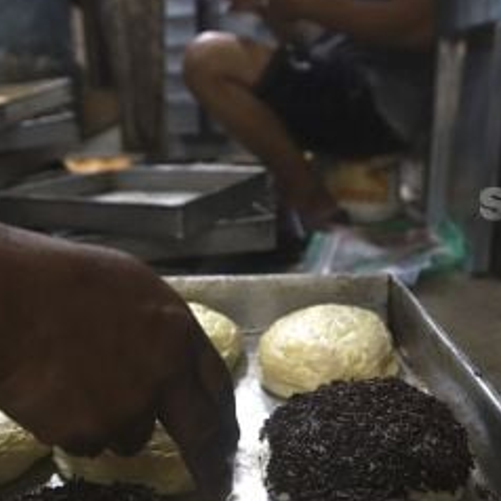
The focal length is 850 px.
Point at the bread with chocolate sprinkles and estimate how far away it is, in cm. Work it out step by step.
Location: (365, 443)
Edges: (262, 434), (466, 443)
Span in pixels = sqrt((466 - 262)**2 + (443 - 434)**2) = 204 px
Physical span ~ 9.5 cm
Distance from the camera = focal length * physical span / span in pixels = 850 * 9.5 / 204 = 39.6 cm
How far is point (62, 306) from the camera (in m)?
0.297
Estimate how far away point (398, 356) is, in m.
0.503
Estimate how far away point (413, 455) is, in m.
0.381
